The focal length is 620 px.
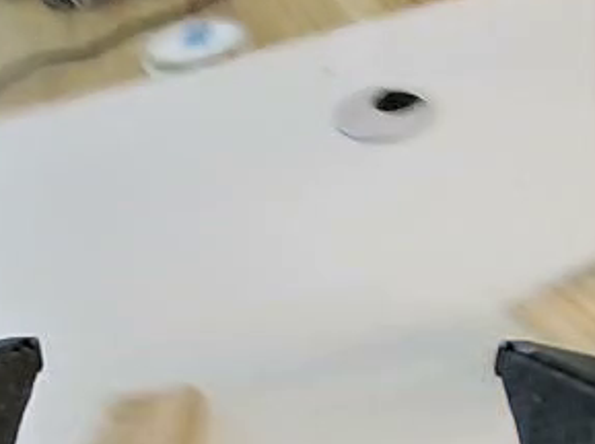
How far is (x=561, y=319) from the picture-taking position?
26.5 centimetres

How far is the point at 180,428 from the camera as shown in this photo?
9.56 inches

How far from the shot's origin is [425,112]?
40.3 cm

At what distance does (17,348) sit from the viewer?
8.8 centimetres
